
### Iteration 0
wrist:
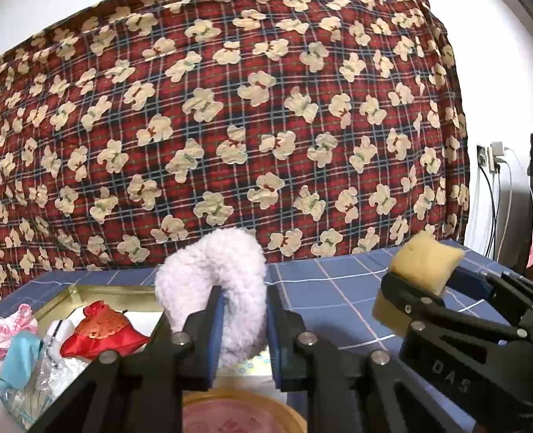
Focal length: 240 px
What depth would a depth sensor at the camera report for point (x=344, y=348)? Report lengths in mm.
228
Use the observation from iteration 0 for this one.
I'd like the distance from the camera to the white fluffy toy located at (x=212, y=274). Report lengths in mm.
119
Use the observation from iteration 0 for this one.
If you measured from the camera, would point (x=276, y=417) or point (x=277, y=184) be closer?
point (x=276, y=417)

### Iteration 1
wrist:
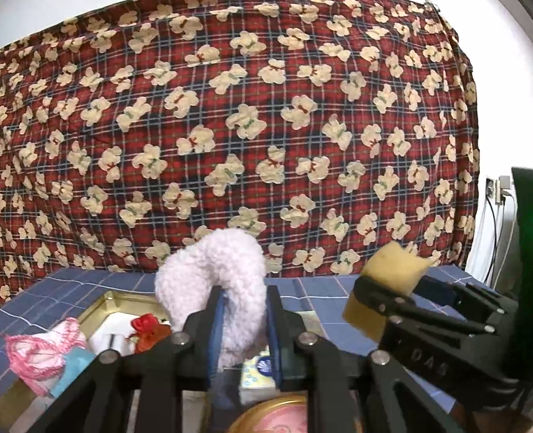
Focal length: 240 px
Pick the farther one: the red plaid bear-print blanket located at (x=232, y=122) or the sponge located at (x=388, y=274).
red plaid bear-print blanket

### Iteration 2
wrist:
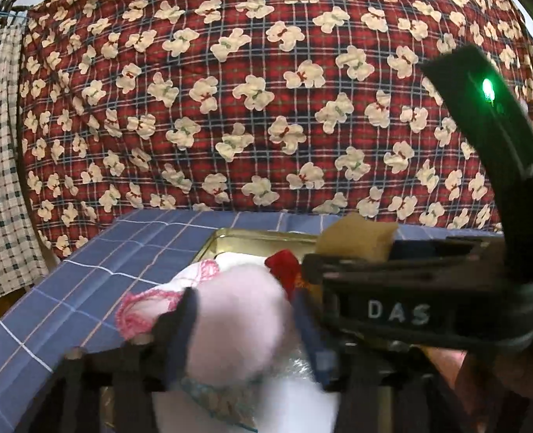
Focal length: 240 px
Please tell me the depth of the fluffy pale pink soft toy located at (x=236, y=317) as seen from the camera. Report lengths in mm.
105
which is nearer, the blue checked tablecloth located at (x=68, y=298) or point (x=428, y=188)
blue checked tablecloth located at (x=68, y=298)
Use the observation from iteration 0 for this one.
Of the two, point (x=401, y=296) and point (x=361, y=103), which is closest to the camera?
point (x=401, y=296)

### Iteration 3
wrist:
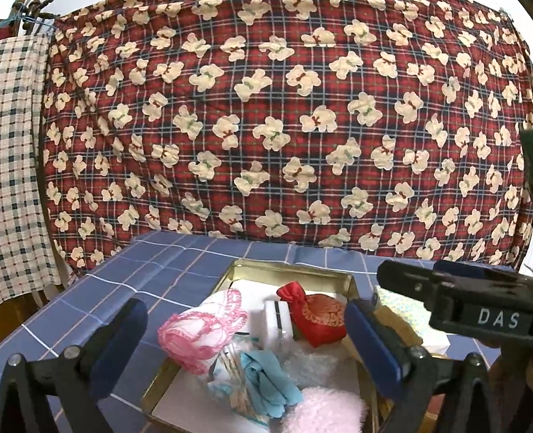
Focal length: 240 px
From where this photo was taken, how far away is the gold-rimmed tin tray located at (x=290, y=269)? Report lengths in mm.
376
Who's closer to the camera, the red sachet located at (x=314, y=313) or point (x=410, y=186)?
red sachet located at (x=314, y=313)
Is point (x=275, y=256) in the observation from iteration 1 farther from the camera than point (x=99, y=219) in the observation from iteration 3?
no
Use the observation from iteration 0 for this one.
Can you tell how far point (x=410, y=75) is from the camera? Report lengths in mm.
457
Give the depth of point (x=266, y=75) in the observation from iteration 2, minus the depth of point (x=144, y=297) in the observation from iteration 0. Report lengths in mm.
107
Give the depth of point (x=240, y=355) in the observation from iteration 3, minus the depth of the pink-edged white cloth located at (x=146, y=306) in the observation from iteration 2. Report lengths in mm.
53
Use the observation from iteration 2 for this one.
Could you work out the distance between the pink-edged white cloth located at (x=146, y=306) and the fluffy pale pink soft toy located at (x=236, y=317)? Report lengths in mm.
76
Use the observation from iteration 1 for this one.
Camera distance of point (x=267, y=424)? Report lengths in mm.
127
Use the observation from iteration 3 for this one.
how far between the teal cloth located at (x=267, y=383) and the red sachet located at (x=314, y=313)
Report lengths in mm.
89
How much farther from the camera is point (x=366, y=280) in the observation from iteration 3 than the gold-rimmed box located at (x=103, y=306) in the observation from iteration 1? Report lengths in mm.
145
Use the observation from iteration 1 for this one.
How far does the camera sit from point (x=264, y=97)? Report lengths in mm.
436
